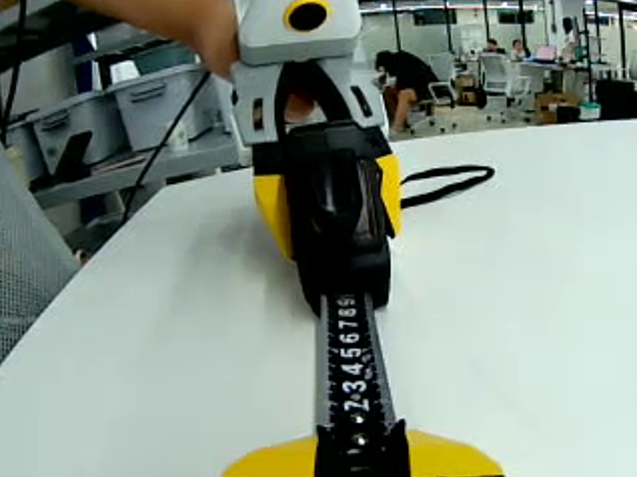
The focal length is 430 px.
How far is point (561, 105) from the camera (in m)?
4.051
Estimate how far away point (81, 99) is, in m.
1.068
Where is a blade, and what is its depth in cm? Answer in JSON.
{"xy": [355, 407], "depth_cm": 13.2}
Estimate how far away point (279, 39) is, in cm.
23.0
